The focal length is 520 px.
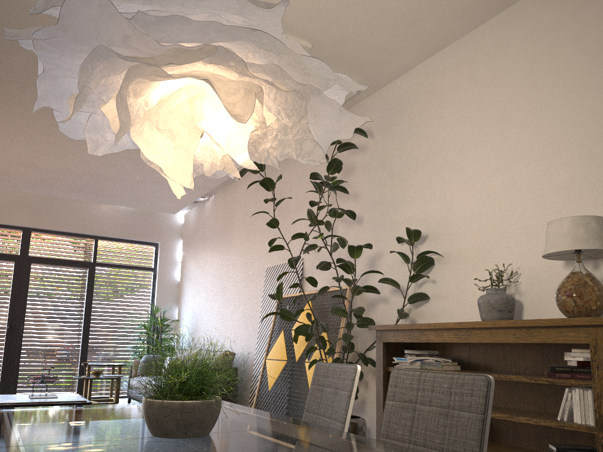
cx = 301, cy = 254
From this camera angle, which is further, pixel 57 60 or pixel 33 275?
pixel 33 275

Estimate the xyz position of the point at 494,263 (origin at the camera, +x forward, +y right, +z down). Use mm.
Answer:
(3790, 1406, 68)

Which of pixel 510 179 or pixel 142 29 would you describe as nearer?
pixel 142 29

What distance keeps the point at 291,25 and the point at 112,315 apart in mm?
7013

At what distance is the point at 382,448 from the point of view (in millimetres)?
1430

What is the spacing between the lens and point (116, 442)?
4.64 ft

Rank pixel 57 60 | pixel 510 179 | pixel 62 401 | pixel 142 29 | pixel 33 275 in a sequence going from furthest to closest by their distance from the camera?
1. pixel 33 275
2. pixel 62 401
3. pixel 510 179
4. pixel 57 60
5. pixel 142 29

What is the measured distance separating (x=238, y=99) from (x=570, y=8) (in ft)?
10.1

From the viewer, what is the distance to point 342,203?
18.3 ft

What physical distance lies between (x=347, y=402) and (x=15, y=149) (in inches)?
252

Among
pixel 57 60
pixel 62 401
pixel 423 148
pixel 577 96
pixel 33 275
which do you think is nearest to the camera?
pixel 57 60

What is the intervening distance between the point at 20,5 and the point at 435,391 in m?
4.04

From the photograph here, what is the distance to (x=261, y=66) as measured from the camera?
5.07 ft

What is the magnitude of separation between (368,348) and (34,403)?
392 centimetres

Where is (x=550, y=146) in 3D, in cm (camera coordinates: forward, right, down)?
(350, 168, -73)

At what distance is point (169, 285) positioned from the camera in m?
10.0

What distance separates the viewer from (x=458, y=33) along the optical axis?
4272mm

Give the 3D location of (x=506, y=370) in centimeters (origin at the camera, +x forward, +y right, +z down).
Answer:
(356, 140, 79)

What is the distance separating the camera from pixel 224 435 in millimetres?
1567

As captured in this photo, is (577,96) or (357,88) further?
(577,96)

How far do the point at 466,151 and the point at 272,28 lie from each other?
306 cm

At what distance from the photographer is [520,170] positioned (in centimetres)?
369

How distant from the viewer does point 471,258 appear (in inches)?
157
